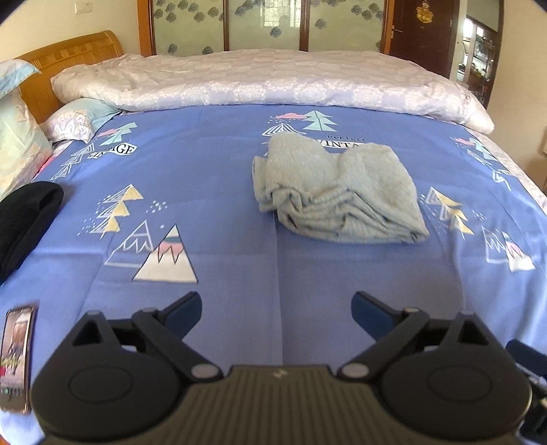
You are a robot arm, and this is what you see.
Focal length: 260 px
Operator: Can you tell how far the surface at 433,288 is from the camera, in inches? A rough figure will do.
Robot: 11 inches.
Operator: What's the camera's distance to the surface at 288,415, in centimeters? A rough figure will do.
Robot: 5 centimeters.
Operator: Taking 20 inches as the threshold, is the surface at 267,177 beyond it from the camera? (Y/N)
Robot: N.
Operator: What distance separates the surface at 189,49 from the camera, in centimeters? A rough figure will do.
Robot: 157 centimeters.
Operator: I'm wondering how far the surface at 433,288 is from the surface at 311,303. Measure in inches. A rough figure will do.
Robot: 6 inches.
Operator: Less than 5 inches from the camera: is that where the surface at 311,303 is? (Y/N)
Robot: N.
